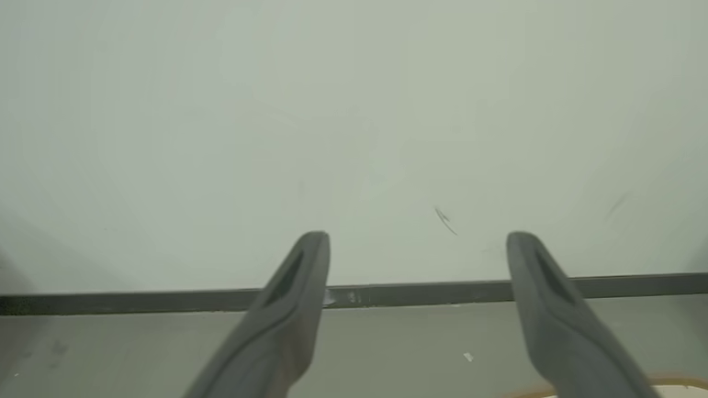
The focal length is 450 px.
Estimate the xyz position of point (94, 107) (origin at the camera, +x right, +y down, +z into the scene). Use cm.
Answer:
(-32.9, -11.7, 62.6)

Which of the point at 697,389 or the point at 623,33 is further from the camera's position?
the point at 623,33

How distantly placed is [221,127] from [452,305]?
452 mm

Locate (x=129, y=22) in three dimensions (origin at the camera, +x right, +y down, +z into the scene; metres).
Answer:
(-0.255, -0.203, 0.557)

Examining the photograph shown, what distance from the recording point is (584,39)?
1.600 ft

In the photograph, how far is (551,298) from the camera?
7.9 centimetres

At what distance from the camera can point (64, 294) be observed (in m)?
0.841

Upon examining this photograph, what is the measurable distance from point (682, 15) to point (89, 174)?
79.7 cm

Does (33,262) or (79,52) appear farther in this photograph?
(33,262)

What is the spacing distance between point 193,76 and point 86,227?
33.1 centimetres

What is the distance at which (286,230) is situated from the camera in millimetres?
700

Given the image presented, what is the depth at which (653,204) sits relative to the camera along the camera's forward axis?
23.45 inches

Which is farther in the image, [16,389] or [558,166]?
[16,389]

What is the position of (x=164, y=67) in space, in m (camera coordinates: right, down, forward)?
(-0.225, -0.159, 0.582)

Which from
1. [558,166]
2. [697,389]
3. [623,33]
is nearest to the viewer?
[697,389]

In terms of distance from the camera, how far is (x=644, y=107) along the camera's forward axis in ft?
1.703

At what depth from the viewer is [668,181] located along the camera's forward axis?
57.1 centimetres

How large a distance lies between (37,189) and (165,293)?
0.244 m

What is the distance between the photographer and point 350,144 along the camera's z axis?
60.7cm

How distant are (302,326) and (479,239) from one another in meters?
0.619

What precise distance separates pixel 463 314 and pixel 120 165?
1.826 feet

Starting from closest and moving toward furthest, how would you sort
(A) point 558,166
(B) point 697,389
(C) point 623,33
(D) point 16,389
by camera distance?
1. (B) point 697,389
2. (C) point 623,33
3. (A) point 558,166
4. (D) point 16,389

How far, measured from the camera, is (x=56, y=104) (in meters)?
0.630
